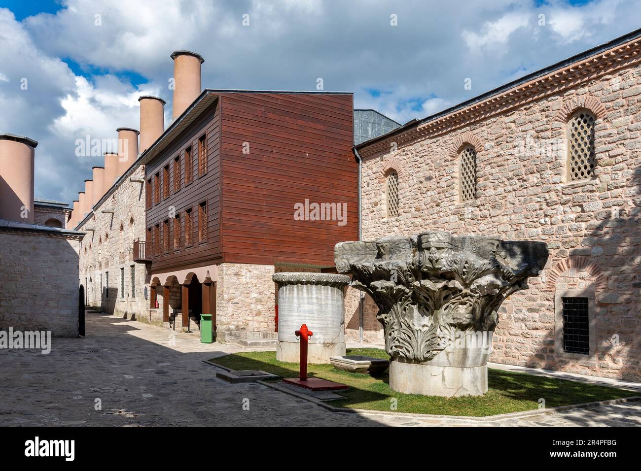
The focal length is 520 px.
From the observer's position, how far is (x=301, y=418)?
6.62m

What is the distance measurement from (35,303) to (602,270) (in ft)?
56.9

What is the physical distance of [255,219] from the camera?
1873cm

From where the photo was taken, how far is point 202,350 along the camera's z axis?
15500 millimetres

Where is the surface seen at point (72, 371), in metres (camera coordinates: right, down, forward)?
(-5.12, 2.81, 10.80)

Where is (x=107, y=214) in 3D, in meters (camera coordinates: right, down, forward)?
(-15.21, -1.50, 37.44)

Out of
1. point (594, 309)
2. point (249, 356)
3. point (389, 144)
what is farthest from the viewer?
point (389, 144)

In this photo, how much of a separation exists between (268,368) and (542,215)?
7637mm

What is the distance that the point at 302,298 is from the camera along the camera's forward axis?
40.4ft

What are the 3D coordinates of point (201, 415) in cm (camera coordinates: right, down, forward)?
(-154, 234, 679)

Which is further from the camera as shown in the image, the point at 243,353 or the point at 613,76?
the point at 243,353

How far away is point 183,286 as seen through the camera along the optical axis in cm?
2150

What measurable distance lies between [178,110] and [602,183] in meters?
19.3

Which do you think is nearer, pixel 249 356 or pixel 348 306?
pixel 249 356

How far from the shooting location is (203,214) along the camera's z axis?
20.1m

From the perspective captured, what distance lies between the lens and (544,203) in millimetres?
12992

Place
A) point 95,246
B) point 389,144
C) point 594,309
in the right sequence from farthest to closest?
1. point 95,246
2. point 389,144
3. point 594,309

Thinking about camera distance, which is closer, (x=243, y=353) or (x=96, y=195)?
(x=243, y=353)

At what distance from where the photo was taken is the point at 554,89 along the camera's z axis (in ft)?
42.7

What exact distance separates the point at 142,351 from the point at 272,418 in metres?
9.19

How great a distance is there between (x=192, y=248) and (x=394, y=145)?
8.93 metres

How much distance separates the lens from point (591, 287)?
1175 centimetres
